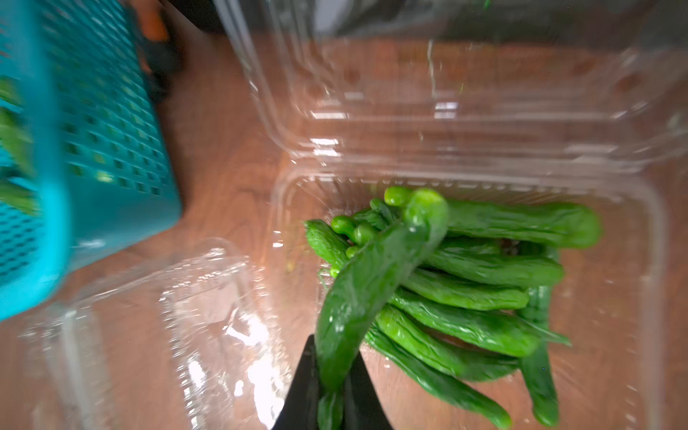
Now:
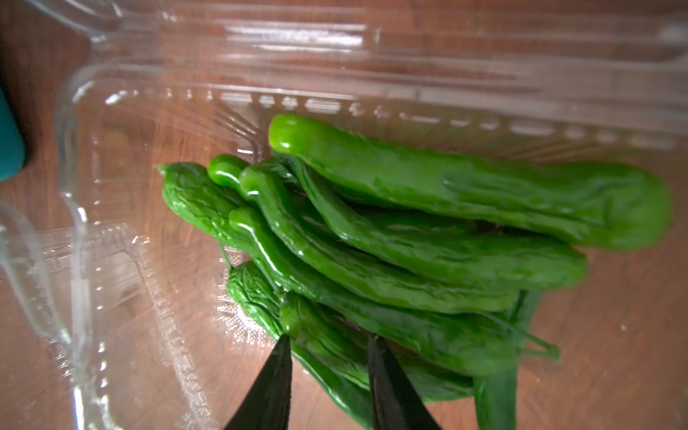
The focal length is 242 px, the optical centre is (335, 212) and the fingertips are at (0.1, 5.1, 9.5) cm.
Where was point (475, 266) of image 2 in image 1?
[501, 271]
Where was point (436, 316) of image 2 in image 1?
[481, 313]
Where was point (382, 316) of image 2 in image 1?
[447, 315]
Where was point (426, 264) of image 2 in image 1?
[472, 271]
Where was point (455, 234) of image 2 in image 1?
[486, 253]
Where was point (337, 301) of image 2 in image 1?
[416, 306]
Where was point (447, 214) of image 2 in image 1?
[481, 235]
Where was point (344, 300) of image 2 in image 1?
[421, 305]
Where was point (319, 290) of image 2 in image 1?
[402, 299]
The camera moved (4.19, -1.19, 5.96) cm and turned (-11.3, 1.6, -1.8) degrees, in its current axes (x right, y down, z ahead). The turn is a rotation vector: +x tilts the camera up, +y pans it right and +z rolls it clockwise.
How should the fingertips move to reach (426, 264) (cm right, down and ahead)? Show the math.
In image 1: (472, 271)
Lens distortion: small, but non-square pixels can throw off triangulation
Depth: about 8.2 cm
Right of the camera = (x - centre x) * depth / focal length = (426 - 335) * 8.2 / 242 = 3.1 cm
Down from the camera = (y - centre y) * depth / focal length = (264 - 212) * 8.2 / 242 = 1.8 cm
From the fingertips = (right, down, depth) - fingertips = (3.1, 1.8, 8.2) - (0.1, 5.1, 9.5) = (3.0, -3.3, -1.3) cm
Between the fingers? no
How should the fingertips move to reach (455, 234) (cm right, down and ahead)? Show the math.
In image 1: (486, 253)
Lens distortion: small, but non-square pixels can throw off triangulation
Depth: about 8.6 cm
Right of the camera = (x - centre x) * depth / focal length = (455 - 335) * 8.6 / 242 = 4.3 cm
Down from the camera = (y - centre y) * depth / focal length = (234 - 212) * 8.6 / 242 = 0.8 cm
From the fingertips = (right, down, depth) - fingertips = (4.3, 0.8, 8.6) - (0.1, 5.1, 9.5) = (4.2, -4.3, -0.9) cm
Between the fingers? no
